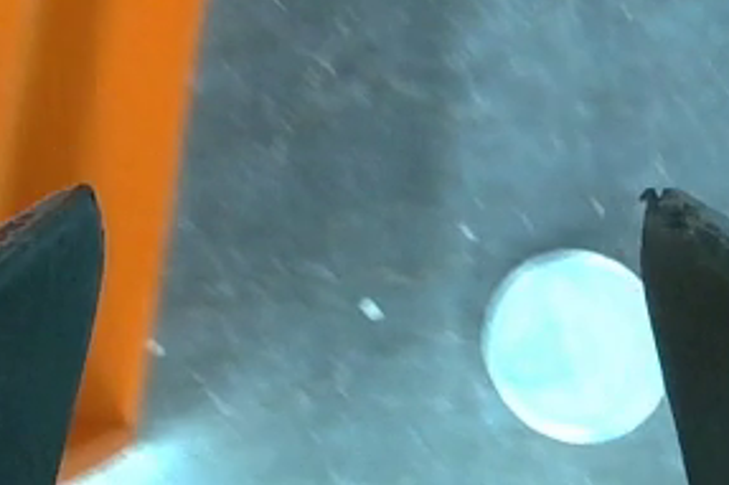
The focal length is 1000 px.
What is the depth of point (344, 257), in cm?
44.5
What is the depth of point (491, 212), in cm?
44.6
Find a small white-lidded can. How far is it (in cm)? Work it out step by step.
Pixel: (572, 346)
Opposite edges: (550, 255), (588, 442)
Apparent size = sqrt((588 - 550)^2 + (442 - 255)^2) = 191 px
Physical size: about 6.9 cm
Depth = focal length * physical size / apparent size = 1000 * 6.9 / 191 = 36.1 cm
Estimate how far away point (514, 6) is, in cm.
46.2
